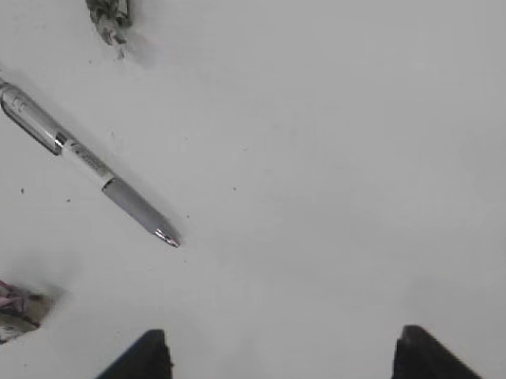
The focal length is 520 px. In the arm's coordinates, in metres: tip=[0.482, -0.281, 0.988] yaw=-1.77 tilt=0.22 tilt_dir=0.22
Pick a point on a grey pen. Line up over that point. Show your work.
Grey pen: at (22, 110)
Spot straight below the gripper: (302, 202)
Error right in the picture ≈ -0.165 m
Error up in the picture ≈ 0.052 m
Picture right, in the arm's axes = (cos(yaw), sin(yaw)) = (cos(-1.77), sin(-1.77)) = (-0.198, -0.980)
Picture up, in the arm's axes = (-sin(yaw), cos(yaw)) = (0.980, -0.198)
Move = error right × picture right + error up × picture up = -0.165 × (-0.198, -0.980) + 0.052 × (0.980, -0.198) = (0.084, 0.151) m
Goal = tip + move = (0.482, -0.281) + (0.084, 0.151) = (0.566, -0.130) m
Length of the move = √(0.084² + 0.151²) = 0.173 m
Lined up to begin with (within 0.02 m)? 0.173 ≥ 0.02, so no
